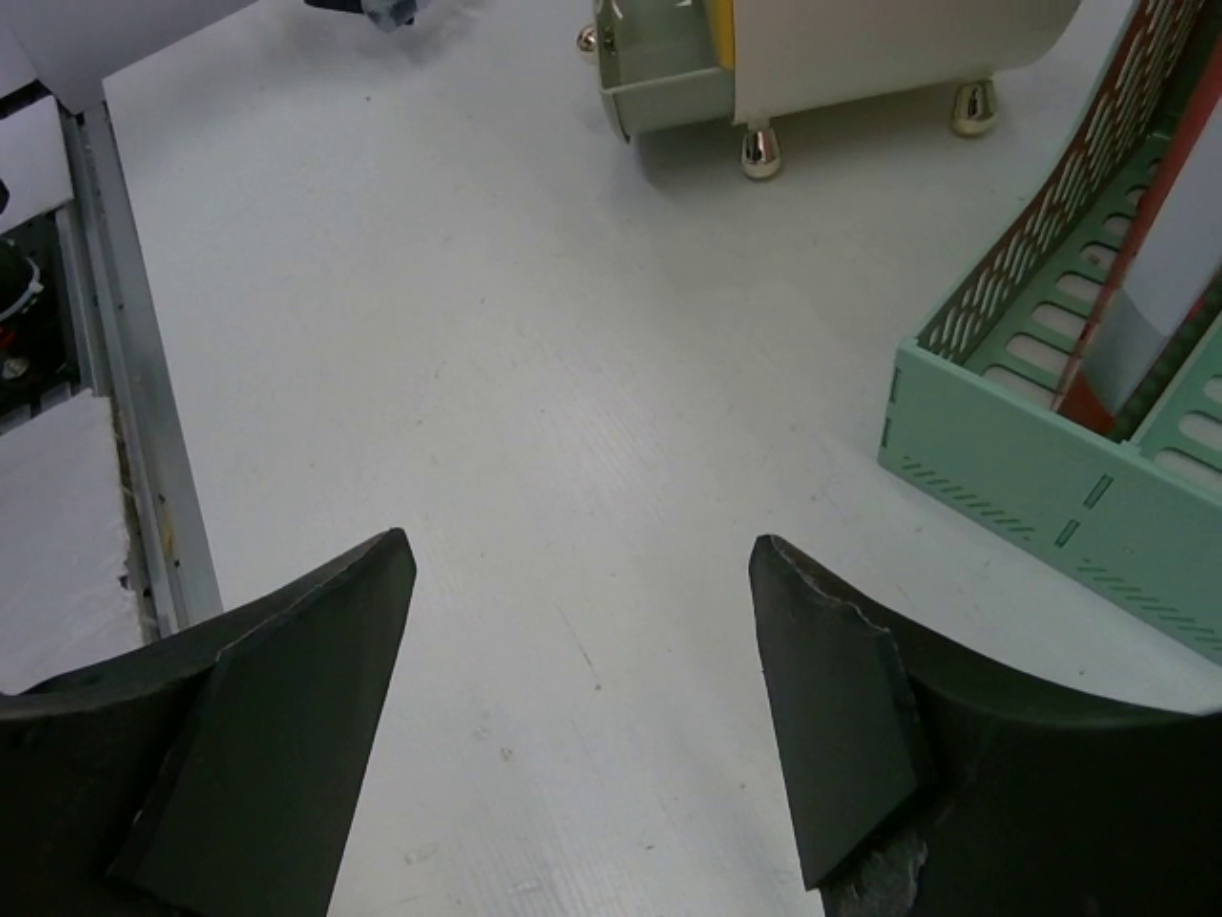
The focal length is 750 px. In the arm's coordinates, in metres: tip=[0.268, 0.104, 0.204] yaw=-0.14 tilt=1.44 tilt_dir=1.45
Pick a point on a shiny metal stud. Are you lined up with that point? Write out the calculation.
Shiny metal stud: pixel (974, 115)
Spot straight below the gripper: (680, 747)
Gap right in the image ≈ 0.189 m
Gap up in the image ≈ 0.338 m
Image right, in the arm's axes = (cos(yaw), sin(yaw)) = (cos(-0.14), sin(-0.14)) = (0.990, -0.140)
Image up, in the arm's axes = (-sin(yaw), cos(yaw)) = (0.140, 0.990)
Move = gap right × image right + gap up × image up = 0.189 × (0.990, -0.140) + 0.338 × (0.140, 0.990) = (0.234, 0.308) m
Goal = tip + move = (0.268, 0.104) + (0.234, 0.308) = (0.502, 0.412) m
Length of the move = √(0.234² + 0.308²) = 0.387 m
Lined up (within 0.02 m)? 0.387 ≥ 0.02, so no
